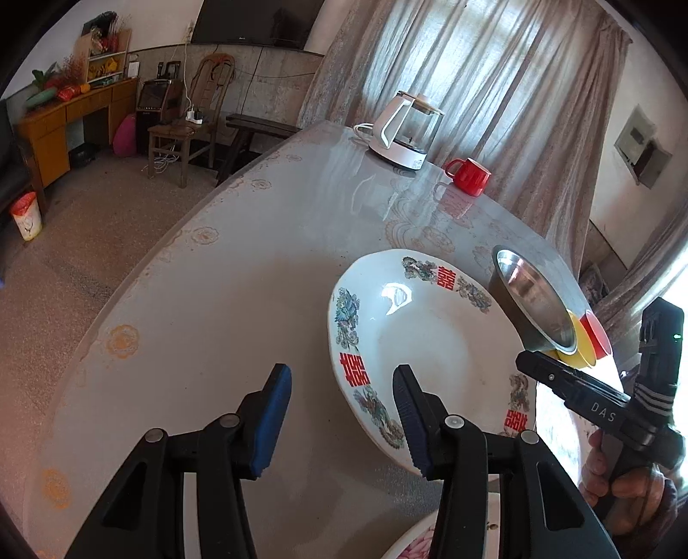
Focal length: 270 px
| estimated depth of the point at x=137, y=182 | 1344mm. |
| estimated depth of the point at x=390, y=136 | 469mm. |
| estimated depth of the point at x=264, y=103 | 1479mm. |
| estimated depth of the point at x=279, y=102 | 1462mm. |
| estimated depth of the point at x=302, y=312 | 199mm. |
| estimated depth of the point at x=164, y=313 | 156mm. |
